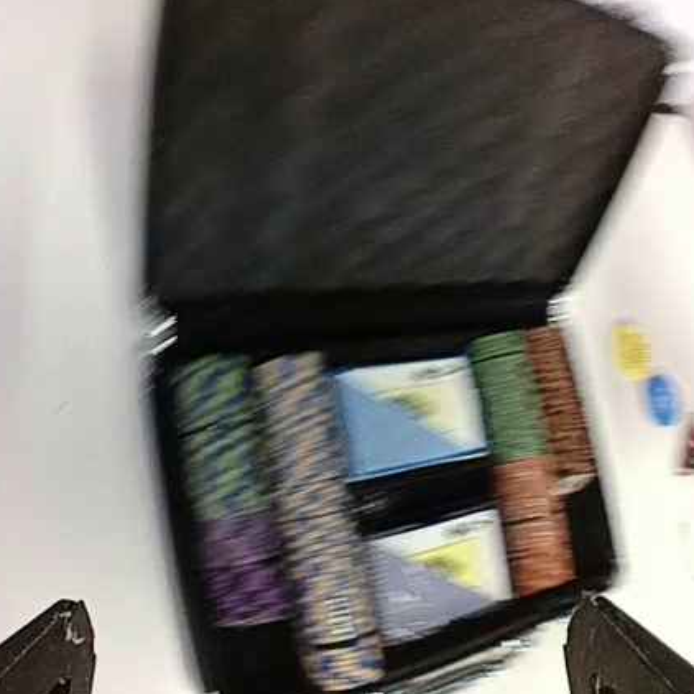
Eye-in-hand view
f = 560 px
Operator: Give me the in-plane correction for aiming the gripper at the briefcase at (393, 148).
[A] 1.2 in right / 2.6 in up
[B] 1.2 in right / 2.6 in down
[C] 1.2 in left / 2.6 in down
[D] 1.2 in left / 2.6 in up
Robot: A
Operator: Would the briefcase remain out ahead of the end effector after it moves 20 in forward?
[A] Yes
[B] No
Robot: B
